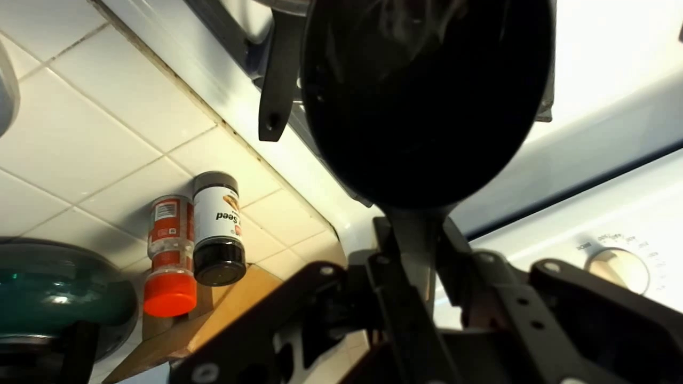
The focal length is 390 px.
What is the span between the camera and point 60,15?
0.256 metres

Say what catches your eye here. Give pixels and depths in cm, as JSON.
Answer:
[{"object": "green lidded pan", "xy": [59, 293], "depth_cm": 40.0}, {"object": "small black cup", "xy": [427, 107], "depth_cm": 16.7}]

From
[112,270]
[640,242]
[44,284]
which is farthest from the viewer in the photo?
[112,270]

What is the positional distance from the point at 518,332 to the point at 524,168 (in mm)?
491

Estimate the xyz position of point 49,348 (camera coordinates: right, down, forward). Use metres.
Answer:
(-0.302, 0.157, 0.402)

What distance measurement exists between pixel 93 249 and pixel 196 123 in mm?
220

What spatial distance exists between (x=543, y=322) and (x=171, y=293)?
0.322m

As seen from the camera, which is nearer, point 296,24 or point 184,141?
point 296,24

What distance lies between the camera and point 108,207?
39.9cm

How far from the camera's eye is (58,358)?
40.8 centimetres

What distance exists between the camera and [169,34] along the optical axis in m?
0.288

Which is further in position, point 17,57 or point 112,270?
point 112,270

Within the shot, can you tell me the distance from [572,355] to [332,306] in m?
0.063

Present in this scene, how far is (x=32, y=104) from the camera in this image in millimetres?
296

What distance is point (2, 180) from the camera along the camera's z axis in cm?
34.3

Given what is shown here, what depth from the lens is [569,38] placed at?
0.394 meters

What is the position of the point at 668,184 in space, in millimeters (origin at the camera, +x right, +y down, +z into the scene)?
(300, -10, 363)

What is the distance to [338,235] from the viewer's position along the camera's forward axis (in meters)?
0.526
